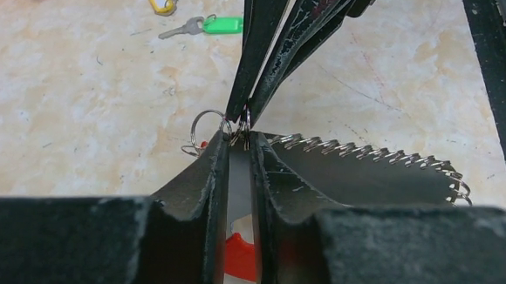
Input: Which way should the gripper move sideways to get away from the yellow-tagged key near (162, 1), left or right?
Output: Right.
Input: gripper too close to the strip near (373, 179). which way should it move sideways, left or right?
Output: Left.
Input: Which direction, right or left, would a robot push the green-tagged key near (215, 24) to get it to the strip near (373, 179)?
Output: Right.
